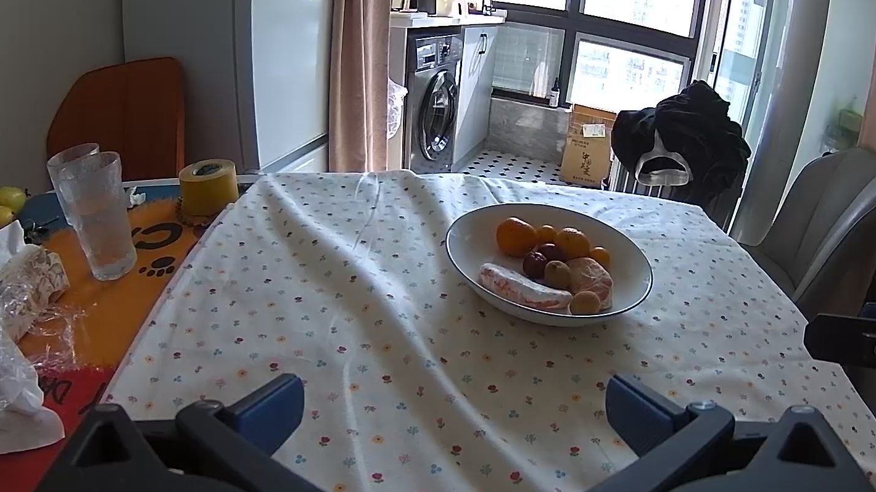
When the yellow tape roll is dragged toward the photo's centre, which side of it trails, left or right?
Left
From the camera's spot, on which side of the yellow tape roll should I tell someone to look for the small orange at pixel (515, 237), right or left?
Right
